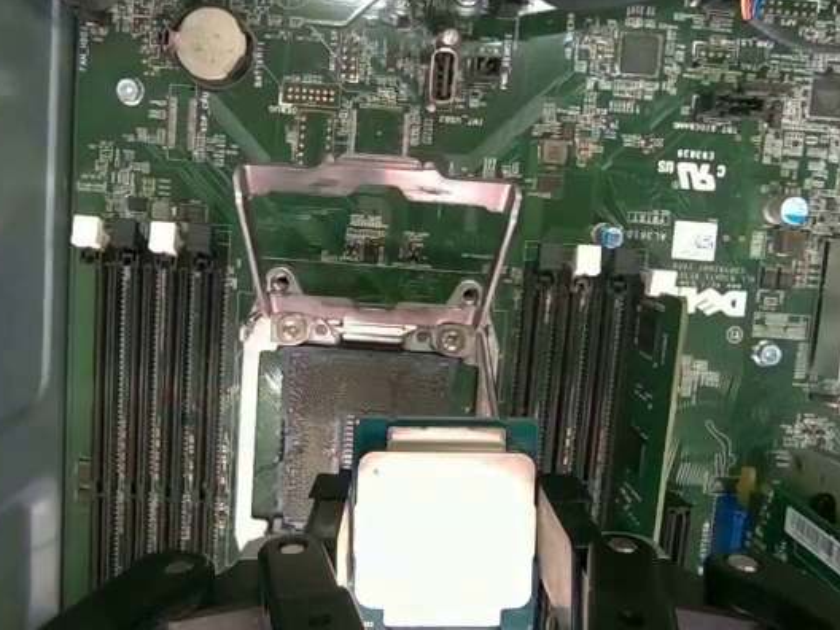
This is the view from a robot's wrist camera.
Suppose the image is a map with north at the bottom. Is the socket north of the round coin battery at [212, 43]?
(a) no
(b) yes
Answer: b
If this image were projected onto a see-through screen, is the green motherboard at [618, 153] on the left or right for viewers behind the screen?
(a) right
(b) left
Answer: b
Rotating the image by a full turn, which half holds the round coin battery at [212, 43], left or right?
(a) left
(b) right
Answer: a
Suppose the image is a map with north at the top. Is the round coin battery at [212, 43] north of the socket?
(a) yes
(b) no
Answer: a
